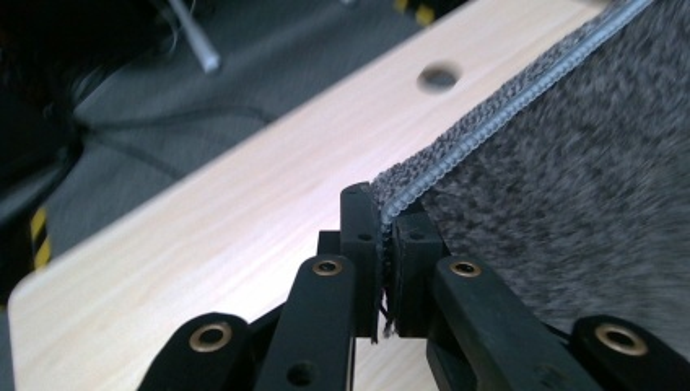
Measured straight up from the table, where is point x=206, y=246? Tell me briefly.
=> It's 0.0 inches up.
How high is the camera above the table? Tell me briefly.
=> It's 12.5 inches up.
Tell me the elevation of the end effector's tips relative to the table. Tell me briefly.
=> I'd estimate 8.6 inches.
